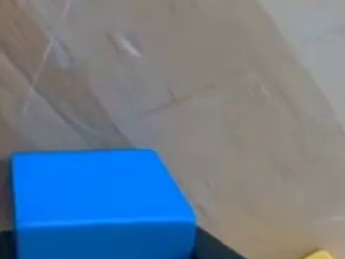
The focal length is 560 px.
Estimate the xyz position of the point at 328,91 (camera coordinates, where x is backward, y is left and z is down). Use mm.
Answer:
(-128, -32, -8)

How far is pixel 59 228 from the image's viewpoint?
9.0 centimetres

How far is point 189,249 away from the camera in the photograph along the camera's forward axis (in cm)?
9.7

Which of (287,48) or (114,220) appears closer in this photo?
(114,220)

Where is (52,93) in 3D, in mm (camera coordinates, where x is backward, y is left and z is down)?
(-113, 25, -8)

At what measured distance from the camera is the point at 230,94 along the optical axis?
12.3 cm

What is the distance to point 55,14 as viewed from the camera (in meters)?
0.108

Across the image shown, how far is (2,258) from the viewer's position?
0.088m

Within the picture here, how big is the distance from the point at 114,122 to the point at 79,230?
3.3 centimetres

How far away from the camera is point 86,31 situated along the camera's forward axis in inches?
4.34

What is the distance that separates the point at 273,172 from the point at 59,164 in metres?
0.050

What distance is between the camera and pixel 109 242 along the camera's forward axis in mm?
93

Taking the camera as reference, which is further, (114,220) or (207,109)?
(207,109)

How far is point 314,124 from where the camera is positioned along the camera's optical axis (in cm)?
13.0

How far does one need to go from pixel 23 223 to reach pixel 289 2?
68mm

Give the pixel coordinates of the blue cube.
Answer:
(102, 252)
